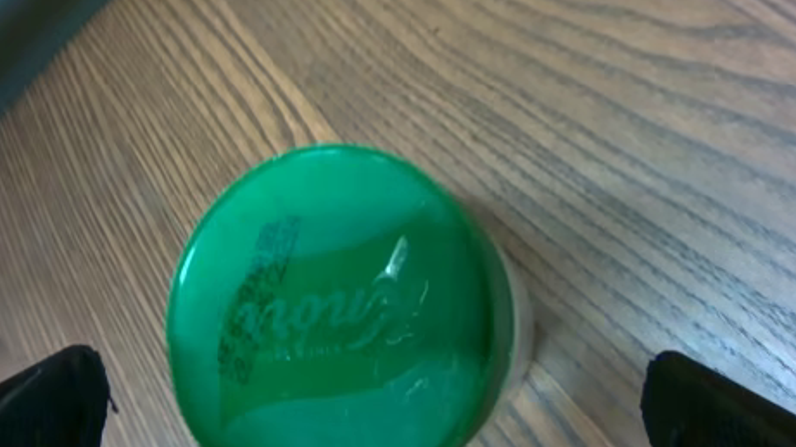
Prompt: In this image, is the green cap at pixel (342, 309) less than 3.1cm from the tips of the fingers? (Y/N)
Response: Y

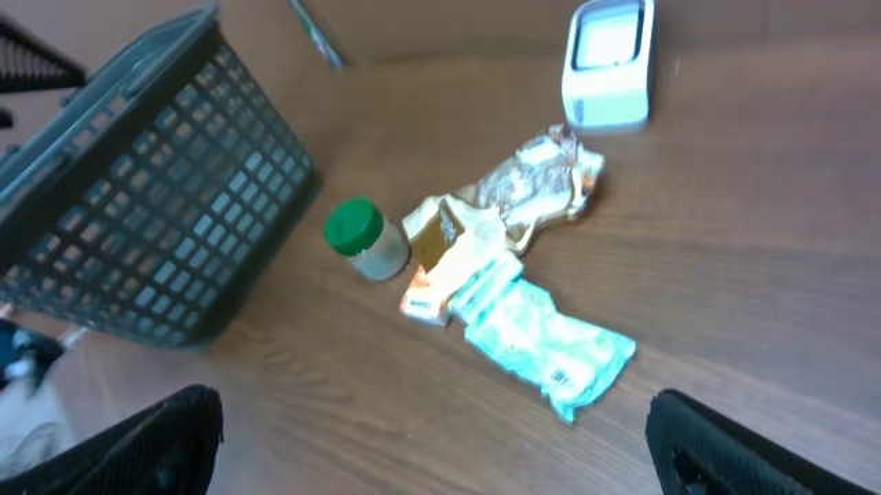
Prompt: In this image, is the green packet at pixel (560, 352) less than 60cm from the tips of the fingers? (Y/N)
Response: Y

